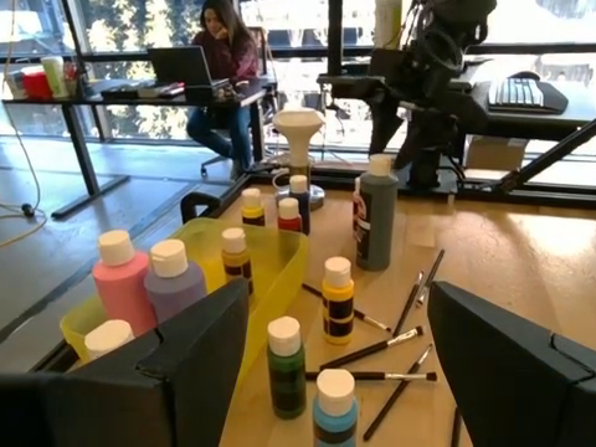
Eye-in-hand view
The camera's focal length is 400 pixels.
Of the two objects, the white cap at (334, 380) and the grey bottle at (378, 180), the one with the shorter real length is the white cap.
From the camera's view, relative to the small paint bottle at (284, 353), the grey bottle at (378, 180) is on the right.
the depth move for the small paint bottle at (284, 353) to reach the grey bottle at (378, 180), relative to the camera, is farther
toward the white cap at (334, 380), the camera-relative depth direction for the grey bottle at (378, 180): closer
the on-screen vertical direction for getting the white cap at (334, 380) to the grey bottle at (378, 180) is up
The way the small paint bottle at (284, 353) must go, vertically in the frame, to land at the grey bottle at (378, 180) is up.
